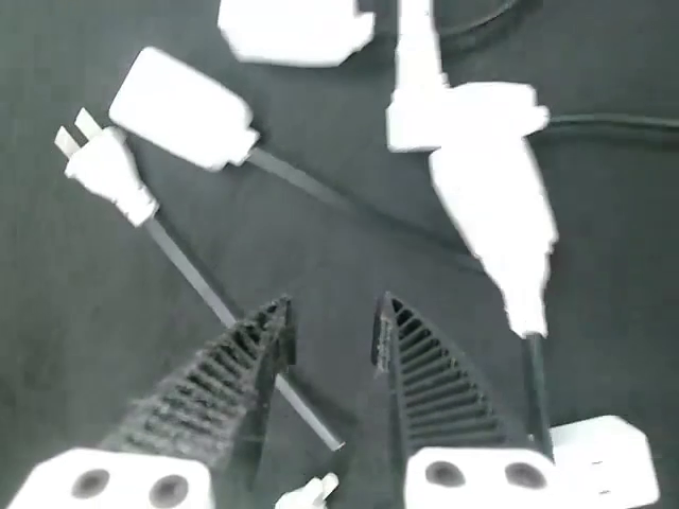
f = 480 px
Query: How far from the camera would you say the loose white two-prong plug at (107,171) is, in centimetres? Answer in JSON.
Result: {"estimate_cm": 20.9}
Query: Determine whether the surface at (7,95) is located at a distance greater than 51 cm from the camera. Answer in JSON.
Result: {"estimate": false}
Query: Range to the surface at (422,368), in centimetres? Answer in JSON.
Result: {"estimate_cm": 10.2}
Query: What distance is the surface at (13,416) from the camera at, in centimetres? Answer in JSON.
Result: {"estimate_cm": 21.6}
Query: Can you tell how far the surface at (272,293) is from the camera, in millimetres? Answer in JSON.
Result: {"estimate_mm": 210}
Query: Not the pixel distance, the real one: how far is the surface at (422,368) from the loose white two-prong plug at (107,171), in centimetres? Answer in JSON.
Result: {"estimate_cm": 17.3}
